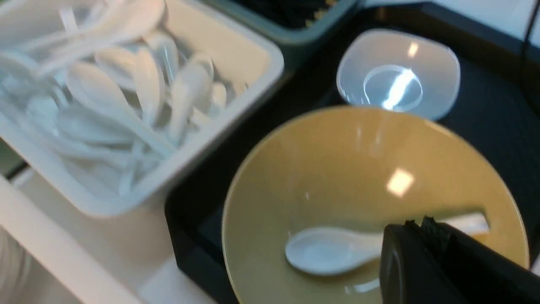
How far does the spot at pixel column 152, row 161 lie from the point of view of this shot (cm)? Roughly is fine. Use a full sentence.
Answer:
From the lens, the spot at pixel column 152, row 161 is about 38 cm away.
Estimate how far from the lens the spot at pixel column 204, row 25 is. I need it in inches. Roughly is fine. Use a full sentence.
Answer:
In this image, the depth of the spot at pixel column 204, row 25 is roughly 16 in.
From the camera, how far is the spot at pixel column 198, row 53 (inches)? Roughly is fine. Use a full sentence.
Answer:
The spot at pixel column 198, row 53 is at a depth of 18 in.
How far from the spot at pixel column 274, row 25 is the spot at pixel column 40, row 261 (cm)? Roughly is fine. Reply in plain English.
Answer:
Straight-line distance, the spot at pixel column 40, row 261 to the spot at pixel column 274, row 25: 30 cm.
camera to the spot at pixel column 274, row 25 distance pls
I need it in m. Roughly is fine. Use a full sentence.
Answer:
The camera is separated from the spot at pixel column 274, row 25 by 0.41 m.
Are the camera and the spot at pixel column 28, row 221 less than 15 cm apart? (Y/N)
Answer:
N.
